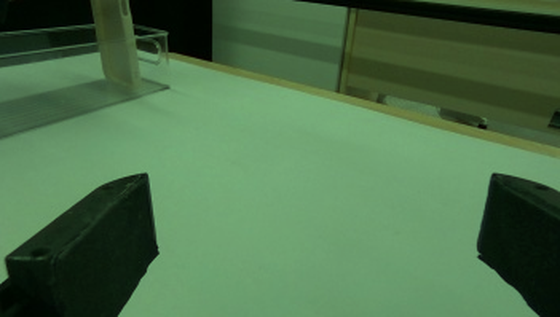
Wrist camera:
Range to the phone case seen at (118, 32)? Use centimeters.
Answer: ~41.6cm.
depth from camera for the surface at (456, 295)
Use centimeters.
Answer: ~19.4cm.
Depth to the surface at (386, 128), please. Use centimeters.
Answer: ~40.5cm.
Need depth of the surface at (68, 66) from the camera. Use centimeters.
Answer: ~37.1cm.
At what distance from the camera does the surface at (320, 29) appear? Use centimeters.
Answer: ~152.0cm.
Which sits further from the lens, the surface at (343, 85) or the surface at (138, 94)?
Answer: The surface at (343, 85).
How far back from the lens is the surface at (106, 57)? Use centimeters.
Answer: ~40.1cm.
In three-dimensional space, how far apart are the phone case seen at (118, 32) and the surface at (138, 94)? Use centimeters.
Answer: ~7.6cm.
